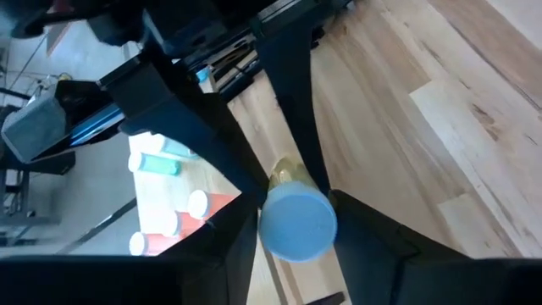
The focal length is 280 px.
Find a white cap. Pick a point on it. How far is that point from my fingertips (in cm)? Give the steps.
Where the fingertips would meet: at (298, 202), depth ≈ 11.0 cm
White cap: at (198, 208), depth ≈ 25.8 cm
Ahead = object depth − fingertip depth = 25.8 − 11.0 = 14.8 cm
Right of the fingertips ≈ -8.0 cm
Down from the fingertips ≈ 3.2 cm
Straight-line distance = √(ahead² + right² + down²) = √(14.8² + (-8.0)² + 3.2²) = 17.1 cm
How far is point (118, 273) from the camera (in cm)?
3.4
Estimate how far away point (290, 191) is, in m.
0.089
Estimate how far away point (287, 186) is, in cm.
9.3
